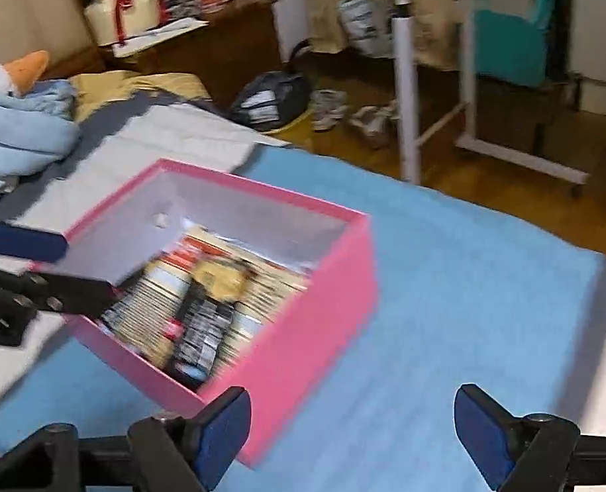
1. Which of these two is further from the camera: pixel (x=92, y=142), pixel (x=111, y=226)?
Pixel (x=92, y=142) is further.
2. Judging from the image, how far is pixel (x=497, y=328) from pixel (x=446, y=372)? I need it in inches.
Somewhere around 2.7in.
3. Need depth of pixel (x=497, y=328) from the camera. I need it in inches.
Roughly 16.8in.
